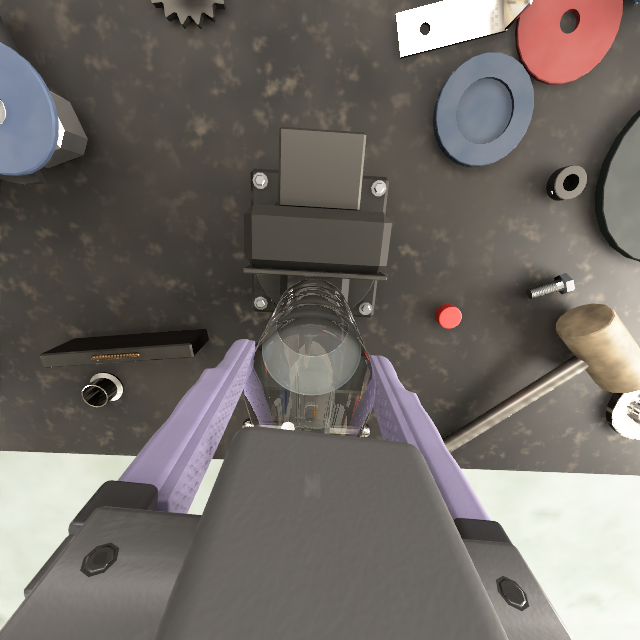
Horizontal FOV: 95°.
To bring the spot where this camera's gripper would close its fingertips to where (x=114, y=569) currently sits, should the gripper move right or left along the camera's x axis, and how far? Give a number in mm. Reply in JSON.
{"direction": "left", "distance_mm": 27}

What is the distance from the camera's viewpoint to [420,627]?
0.026m

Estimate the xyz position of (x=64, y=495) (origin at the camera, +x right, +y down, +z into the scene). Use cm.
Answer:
(-113.7, 78.1, 129.9)

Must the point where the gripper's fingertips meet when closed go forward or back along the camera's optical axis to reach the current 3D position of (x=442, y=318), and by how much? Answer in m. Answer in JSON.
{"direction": "forward", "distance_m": 0.248}

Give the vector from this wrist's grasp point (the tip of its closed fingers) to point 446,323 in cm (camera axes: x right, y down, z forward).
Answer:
(18.6, -1.8, 25.1)

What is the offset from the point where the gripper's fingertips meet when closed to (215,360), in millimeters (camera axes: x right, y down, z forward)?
(-156, 39, 282)

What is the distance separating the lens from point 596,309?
0.397 m

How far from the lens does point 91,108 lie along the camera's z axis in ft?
1.140

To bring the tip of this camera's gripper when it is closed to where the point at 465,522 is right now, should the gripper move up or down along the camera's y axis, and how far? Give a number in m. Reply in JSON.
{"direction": "down", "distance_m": 0.025}

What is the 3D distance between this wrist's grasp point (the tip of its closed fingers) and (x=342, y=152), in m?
0.175

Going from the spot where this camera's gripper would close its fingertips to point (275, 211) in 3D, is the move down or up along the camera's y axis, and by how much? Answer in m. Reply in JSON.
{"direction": "up", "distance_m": 0.109}

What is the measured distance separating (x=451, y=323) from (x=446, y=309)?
23 mm

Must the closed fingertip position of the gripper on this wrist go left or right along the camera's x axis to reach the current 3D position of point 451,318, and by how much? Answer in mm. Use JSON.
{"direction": "right", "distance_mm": 192}

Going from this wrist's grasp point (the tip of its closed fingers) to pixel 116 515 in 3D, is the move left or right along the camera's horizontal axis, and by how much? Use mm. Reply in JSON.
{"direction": "left", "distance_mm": 32}

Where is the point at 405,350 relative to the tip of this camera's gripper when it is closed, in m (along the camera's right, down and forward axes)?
(0.136, 0.023, 0.280)

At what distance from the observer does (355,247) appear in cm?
23.5

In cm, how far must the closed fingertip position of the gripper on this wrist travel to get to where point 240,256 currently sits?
28.0

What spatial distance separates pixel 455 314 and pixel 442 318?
0.061 feet

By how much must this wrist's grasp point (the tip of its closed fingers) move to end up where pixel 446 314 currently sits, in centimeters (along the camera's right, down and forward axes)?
(18.4, -3.1, 24.6)
